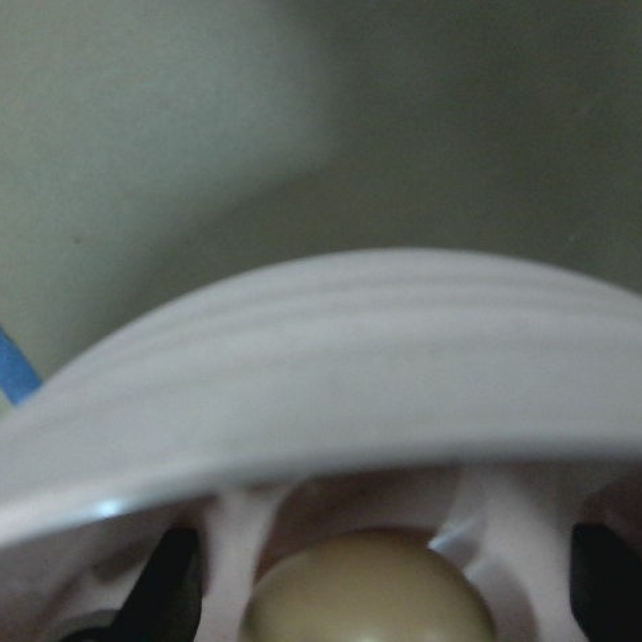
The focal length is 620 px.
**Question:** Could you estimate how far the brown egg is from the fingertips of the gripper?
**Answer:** about 3.7 centimeters

